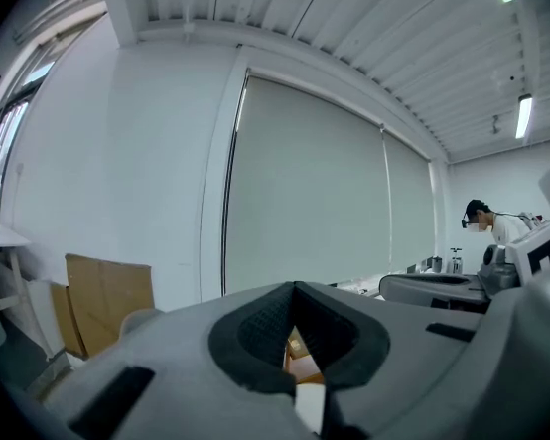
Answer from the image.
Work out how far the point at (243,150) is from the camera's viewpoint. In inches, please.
approximately 38.7 inches
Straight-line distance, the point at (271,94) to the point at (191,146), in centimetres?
approximately 85.0 centimetres
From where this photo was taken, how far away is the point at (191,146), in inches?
approximately 28.3 inches
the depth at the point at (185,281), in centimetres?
approximately 70.0 centimetres
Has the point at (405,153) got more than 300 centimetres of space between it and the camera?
no
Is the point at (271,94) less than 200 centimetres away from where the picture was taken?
yes
